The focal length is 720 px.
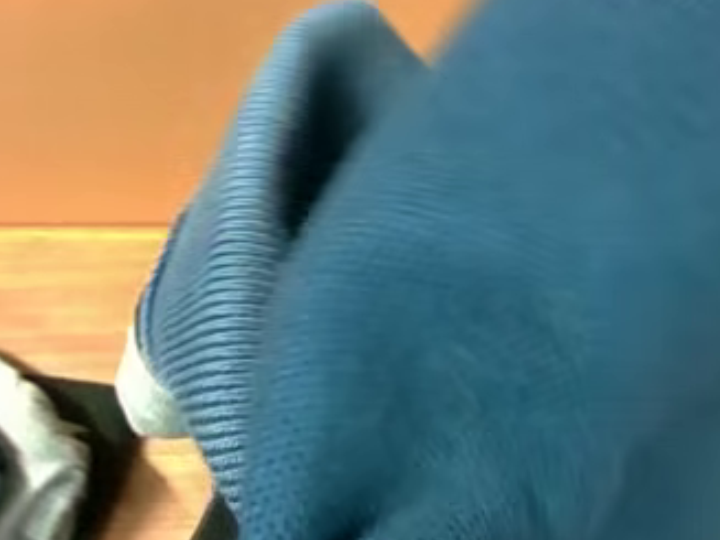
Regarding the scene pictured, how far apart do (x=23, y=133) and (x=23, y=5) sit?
0.364 feet

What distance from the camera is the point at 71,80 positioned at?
39.9 cm

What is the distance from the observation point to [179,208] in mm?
519

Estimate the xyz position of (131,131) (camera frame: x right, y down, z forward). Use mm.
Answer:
(-144, -87, 440)

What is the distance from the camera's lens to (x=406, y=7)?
1.157 ft

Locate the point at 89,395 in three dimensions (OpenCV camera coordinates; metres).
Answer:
(-0.174, 0.080, 0.447)

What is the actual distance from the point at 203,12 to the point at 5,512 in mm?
274

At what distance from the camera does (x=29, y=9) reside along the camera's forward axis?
1.158 ft

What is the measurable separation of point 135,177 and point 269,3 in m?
0.187

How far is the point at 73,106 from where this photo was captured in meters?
0.419

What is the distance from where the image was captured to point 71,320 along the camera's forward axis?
19.68 inches

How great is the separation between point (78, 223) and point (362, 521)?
512mm

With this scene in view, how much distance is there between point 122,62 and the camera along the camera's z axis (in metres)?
0.387

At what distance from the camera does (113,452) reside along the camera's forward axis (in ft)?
1.450

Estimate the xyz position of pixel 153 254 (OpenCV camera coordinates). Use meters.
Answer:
(-0.155, -0.012, 0.525)

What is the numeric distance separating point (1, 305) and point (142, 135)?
179 millimetres

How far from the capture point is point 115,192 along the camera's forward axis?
501 mm
